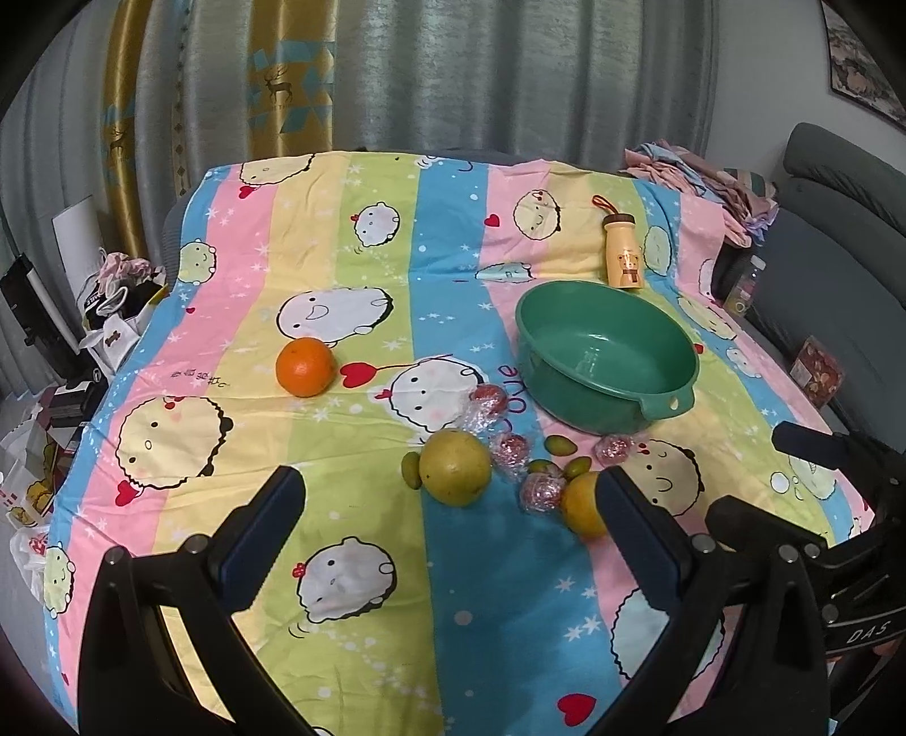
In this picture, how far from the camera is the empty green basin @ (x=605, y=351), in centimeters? 42.1 centimeters
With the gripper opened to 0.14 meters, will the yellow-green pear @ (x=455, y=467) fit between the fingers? yes
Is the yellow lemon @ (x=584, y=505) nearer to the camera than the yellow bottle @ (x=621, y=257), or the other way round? the yellow lemon
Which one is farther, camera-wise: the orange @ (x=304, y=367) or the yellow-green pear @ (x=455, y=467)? the orange
